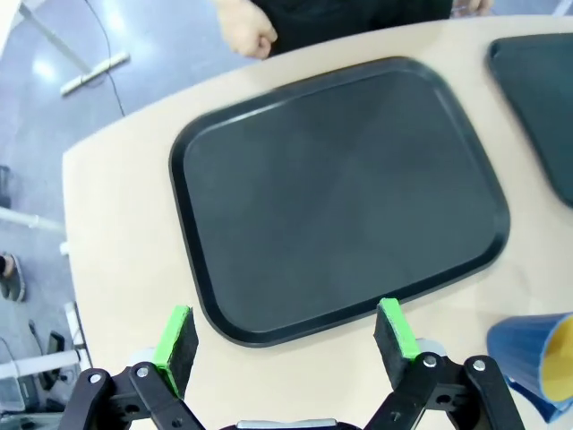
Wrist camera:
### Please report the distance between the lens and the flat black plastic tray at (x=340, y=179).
Approx. 33.8 centimetres.

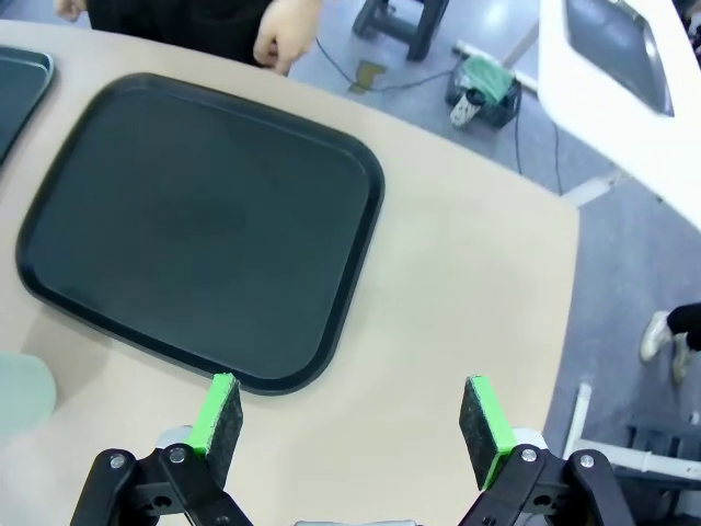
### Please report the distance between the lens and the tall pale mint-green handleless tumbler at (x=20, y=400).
Approx. 22.5 centimetres.

